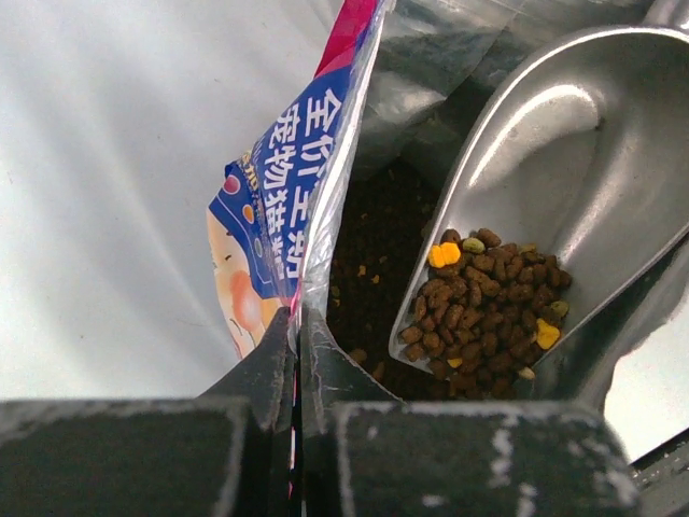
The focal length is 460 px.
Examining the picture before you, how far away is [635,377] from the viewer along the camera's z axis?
0.424 metres

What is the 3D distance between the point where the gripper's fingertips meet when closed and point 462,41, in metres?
0.117

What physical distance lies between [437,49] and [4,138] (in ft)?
1.436

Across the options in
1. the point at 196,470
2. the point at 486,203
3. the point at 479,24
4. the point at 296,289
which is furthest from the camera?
the point at 486,203

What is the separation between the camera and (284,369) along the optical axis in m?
0.093

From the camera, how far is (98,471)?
0.030 meters

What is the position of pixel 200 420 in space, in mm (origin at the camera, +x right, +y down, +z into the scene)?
(-10, 12, 33)

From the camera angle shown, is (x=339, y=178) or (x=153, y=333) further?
(x=153, y=333)

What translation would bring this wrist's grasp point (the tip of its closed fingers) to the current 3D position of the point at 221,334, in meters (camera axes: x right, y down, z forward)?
(-0.099, 0.052, 0.270)

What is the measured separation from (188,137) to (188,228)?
0.282 ft

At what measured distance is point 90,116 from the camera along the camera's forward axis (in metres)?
0.422

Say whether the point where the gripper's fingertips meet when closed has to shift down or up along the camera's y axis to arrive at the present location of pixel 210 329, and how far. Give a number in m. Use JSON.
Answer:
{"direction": "down", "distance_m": 0.047}

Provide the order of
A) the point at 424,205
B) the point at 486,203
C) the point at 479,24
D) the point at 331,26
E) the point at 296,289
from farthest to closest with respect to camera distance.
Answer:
the point at 331,26 → the point at 424,205 → the point at 486,203 → the point at 479,24 → the point at 296,289

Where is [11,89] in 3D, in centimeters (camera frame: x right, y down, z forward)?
(-32.3, -16.4, 42.1)

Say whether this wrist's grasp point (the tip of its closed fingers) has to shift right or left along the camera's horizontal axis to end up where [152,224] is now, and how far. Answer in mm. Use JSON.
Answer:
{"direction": "left", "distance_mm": 166}

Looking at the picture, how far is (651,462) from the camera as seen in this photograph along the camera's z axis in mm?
422

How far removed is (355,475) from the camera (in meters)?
0.032

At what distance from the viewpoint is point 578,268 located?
19.3 centimetres

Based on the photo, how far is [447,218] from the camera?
0.192 m

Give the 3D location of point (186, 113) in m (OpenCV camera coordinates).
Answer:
(-0.148, -0.136, 0.423)

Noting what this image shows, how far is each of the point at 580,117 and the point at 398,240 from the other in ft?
0.598

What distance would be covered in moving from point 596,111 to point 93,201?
0.412m

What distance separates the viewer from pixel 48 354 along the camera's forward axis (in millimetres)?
416

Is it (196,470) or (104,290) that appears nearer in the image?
(196,470)

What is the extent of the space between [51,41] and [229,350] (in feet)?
1.131

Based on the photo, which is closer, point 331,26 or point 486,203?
point 486,203

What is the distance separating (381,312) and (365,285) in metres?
0.023
